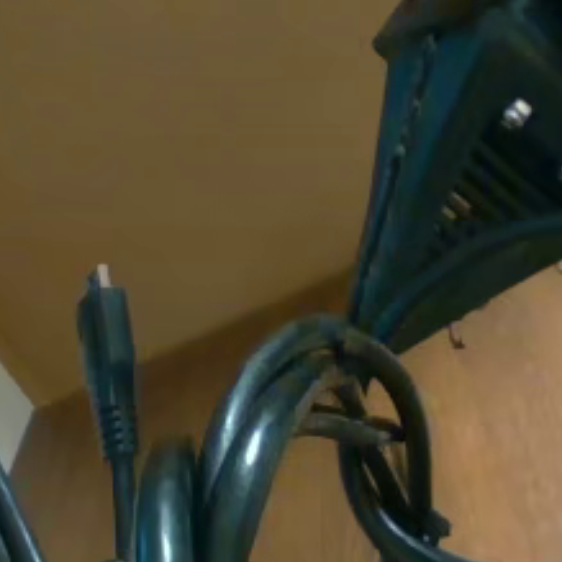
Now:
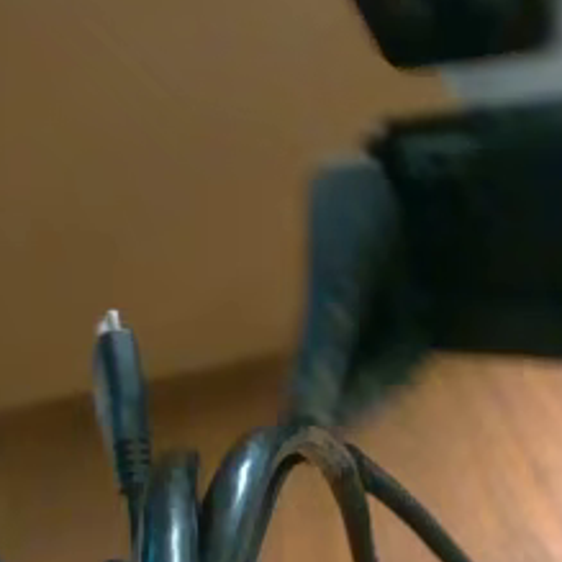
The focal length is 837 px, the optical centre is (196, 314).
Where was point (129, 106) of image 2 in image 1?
[128, 48]
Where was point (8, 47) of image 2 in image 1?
out of view
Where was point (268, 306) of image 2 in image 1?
[324, 222]
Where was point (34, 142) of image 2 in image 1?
[42, 111]
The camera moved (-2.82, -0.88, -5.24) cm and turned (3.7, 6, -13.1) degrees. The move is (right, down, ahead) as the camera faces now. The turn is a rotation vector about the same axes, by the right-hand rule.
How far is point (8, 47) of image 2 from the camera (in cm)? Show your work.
Match in image 1: out of view, so can't triangulate
Depth ≈ 90.9 cm
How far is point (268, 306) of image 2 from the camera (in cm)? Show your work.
Match in image 1: (324, 222)
Lens distortion: small
With the camera's turn undone = (324, 222) rotated by (-3.7, -6, 13.1) degrees = (247, 298)
Parallax in x = 247 - 268 = -21 px
Pixels from centre = 247 - 196 = 51 px
Depth = (focal length · move right - pixels from centre · move ahead) / parallax = (837 · (-2.82) - 51 · (-5.24)) / (-21) = (-2360.34 - (-267.24)) / (-21) = -2093.1 / (-21) = 99.7 cm
